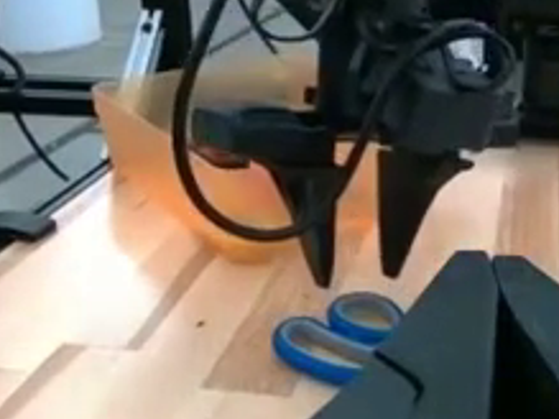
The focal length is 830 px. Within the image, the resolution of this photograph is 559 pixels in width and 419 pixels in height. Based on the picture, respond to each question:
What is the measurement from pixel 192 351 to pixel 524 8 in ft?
1.366

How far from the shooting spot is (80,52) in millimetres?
3985

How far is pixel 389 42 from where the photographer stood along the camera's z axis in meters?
0.396

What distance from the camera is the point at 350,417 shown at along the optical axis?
0.217 ft

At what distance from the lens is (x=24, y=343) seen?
469 millimetres

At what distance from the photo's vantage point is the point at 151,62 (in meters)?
0.769

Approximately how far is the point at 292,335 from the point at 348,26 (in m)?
0.164

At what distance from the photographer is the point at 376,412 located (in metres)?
0.066

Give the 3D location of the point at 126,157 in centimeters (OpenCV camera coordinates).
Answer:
(-11.5, -4.2, 66.9)

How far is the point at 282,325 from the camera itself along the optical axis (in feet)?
1.491

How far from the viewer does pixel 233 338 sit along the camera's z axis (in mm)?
457

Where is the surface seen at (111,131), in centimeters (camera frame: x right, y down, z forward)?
(-13.0, -6.3, 68.8)

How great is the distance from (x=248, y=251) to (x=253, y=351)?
0.348 ft

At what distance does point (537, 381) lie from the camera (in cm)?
7.5

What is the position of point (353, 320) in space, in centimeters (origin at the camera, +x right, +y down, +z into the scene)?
(4.2, 6.0, 45.7)
